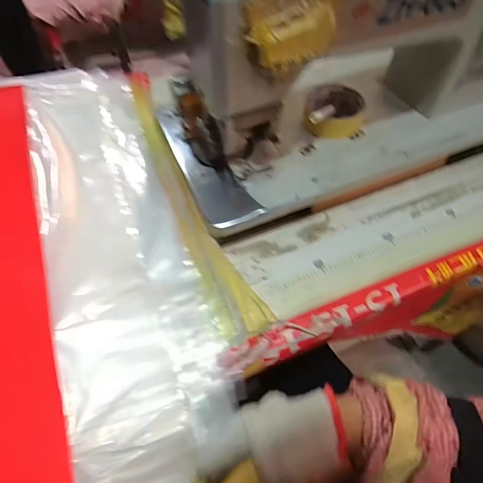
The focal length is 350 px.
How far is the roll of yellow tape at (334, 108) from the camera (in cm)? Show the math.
Edges: (304, 111), (365, 111)
Actual span ≈ 8.3 cm
Span in the image = 365 - 304 = 61 px
Depth = focal length * actual span / span in the image = 350 * 8.3 / 61 = 47.6 cm
